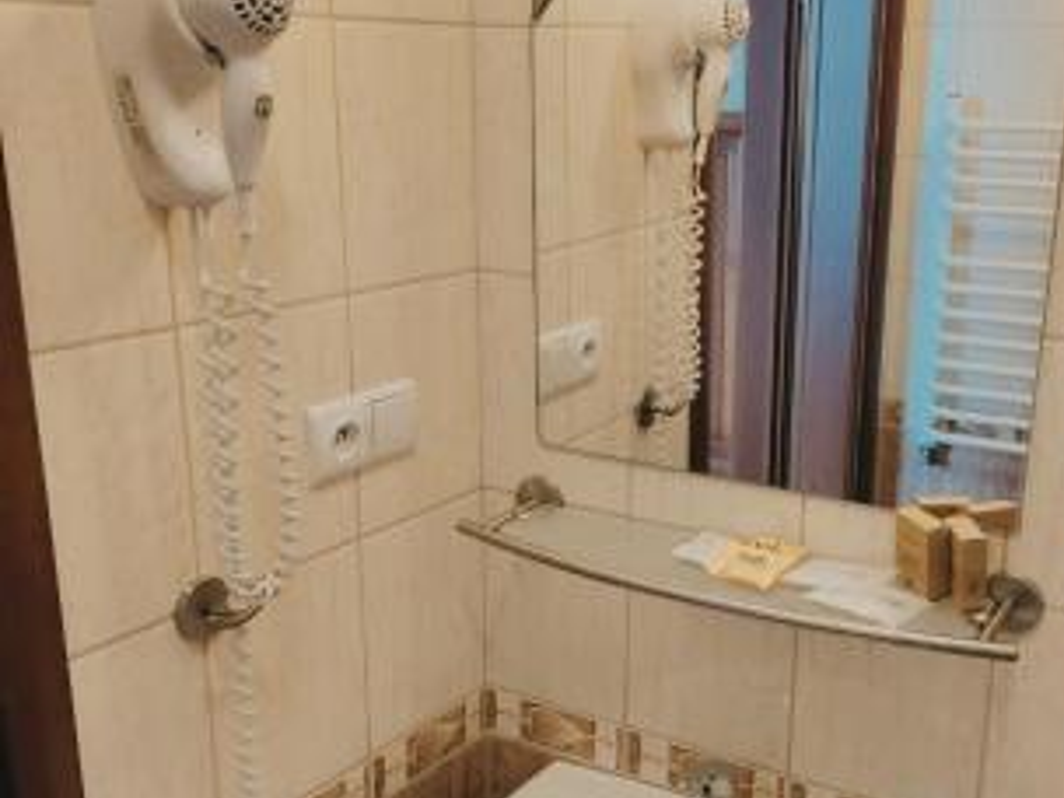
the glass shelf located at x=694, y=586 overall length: 0.51 m
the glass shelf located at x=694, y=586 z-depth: 1.46 m
